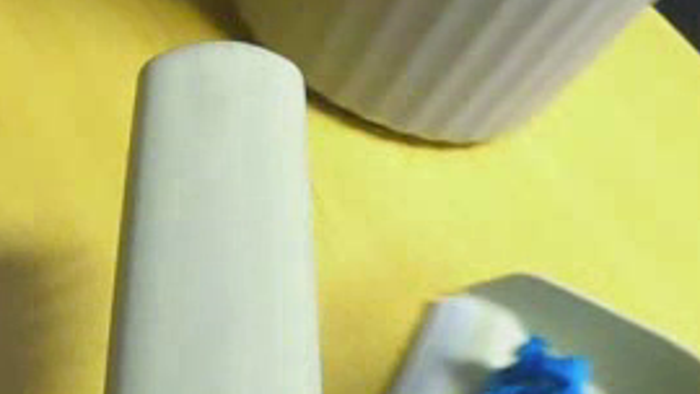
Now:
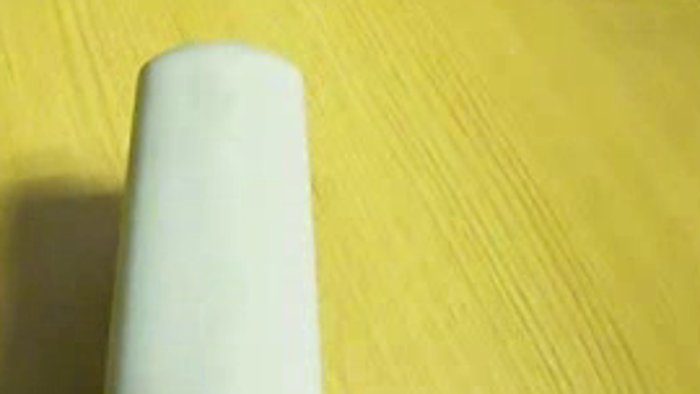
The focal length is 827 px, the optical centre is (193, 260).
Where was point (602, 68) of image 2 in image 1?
hidden
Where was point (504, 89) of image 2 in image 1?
out of view
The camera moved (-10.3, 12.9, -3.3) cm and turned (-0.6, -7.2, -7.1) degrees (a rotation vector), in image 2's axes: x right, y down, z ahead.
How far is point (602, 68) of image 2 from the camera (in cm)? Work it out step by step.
In image 1: hidden, so can't triangulate
Depth by eye ≈ 30.9 cm
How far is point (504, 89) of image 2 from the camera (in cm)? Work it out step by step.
In image 1: out of view, so can't triangulate
Depth by eye ≈ 28.6 cm
